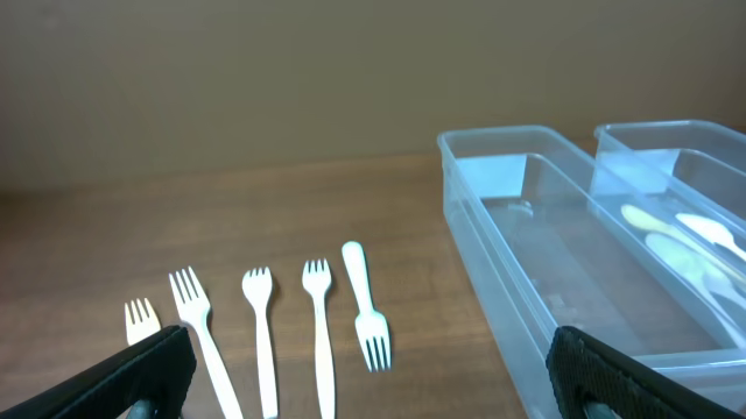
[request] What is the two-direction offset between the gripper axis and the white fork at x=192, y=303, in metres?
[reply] The gripper should go 0.170 metres left and 0.163 metres down.
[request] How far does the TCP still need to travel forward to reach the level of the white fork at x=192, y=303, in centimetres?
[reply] Something like 21.0 centimetres.
